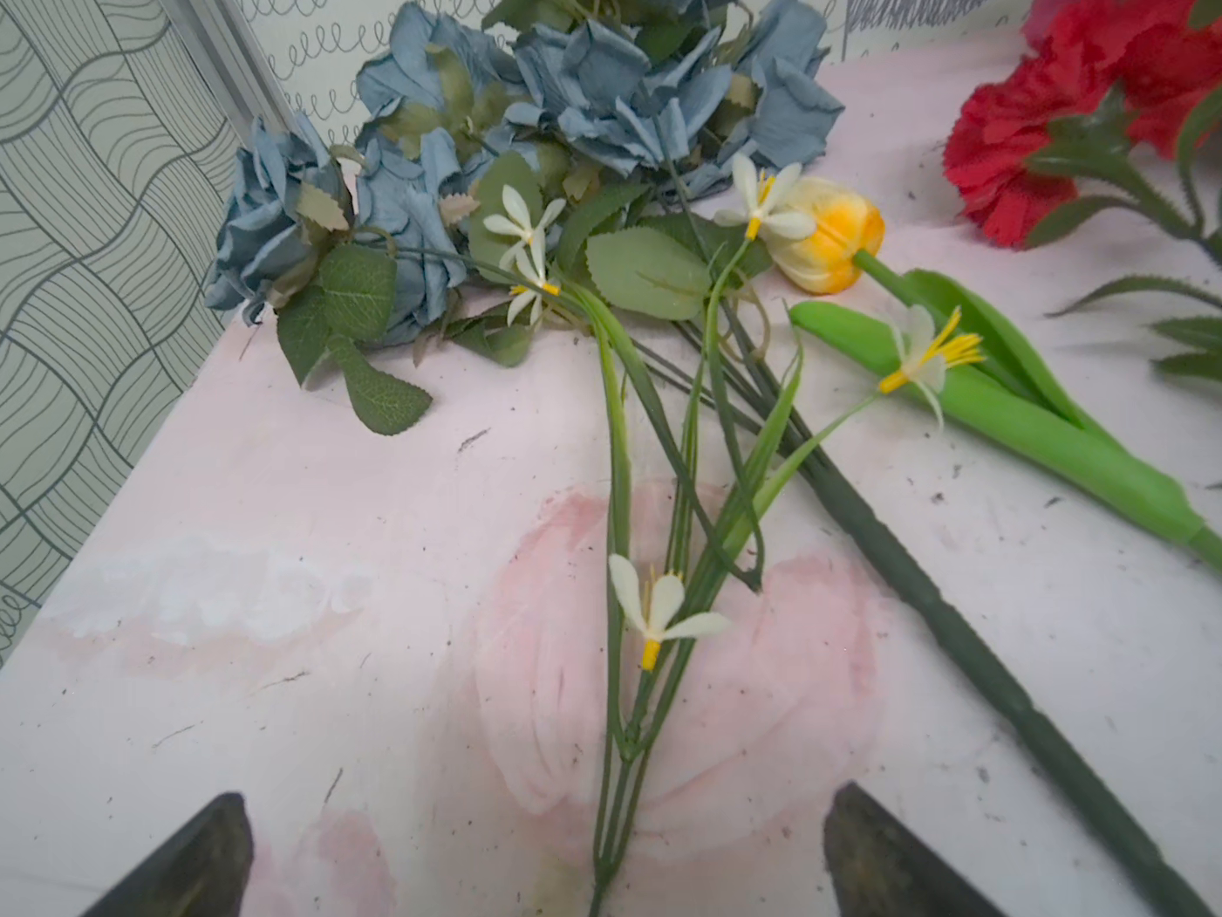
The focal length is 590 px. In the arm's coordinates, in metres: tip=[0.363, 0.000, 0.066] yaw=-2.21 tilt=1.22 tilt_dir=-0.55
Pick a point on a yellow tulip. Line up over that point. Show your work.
Yellow tulip: at (815, 260)
Where the gripper would land: (595, 890)
Error right in the picture ≈ 0.097 m
Error up in the picture ≈ 0.170 m
Picture right, in the arm's axes = (cos(yaw), sin(yaw)) = (cos(-2.21), sin(-2.21)) = (-0.597, -0.803)
Picture up, in the arm's axes = (-sin(yaw), cos(yaw)) = (0.803, -0.597)
Move = error right * picture right + error up * picture up = 0.097 * (-0.597, -0.803) + 0.170 * (0.803, -0.597) = (0.079, -0.179) m
New position = tip + move = (0.363, 0.000) + (0.079, -0.179) = (0.442, -0.179) m
Distance to move = sqrt(0.079^2 + (-0.179)^2) = 0.196 m
Lined up before the move (within 0.02 m)? 0.196 >= 0.02, so no
